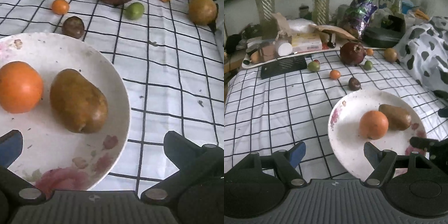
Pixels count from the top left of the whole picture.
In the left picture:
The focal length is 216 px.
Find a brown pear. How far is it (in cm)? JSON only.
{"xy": [78, 101], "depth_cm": 19.2}
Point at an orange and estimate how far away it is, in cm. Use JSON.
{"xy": [18, 86], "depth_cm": 18.7}
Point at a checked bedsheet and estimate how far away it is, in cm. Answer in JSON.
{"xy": [168, 58], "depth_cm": 29.4}
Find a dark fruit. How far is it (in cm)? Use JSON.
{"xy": [73, 27], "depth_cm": 29.3}
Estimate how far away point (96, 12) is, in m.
0.35
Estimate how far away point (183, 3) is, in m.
0.40
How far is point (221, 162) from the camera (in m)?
0.07
